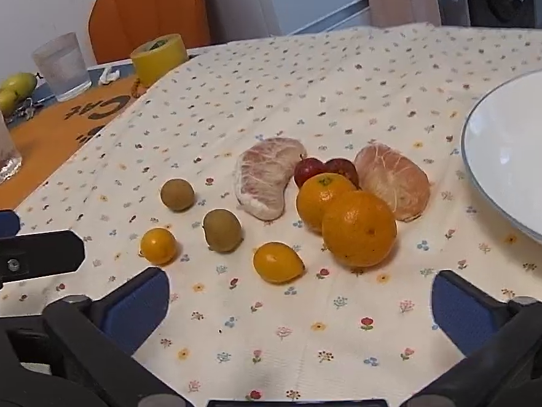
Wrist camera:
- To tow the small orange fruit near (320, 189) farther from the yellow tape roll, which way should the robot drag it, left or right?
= right
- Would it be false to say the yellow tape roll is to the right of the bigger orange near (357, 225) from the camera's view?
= yes
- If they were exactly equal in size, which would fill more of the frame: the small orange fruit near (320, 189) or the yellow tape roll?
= the small orange fruit
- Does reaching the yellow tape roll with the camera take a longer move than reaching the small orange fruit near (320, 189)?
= yes
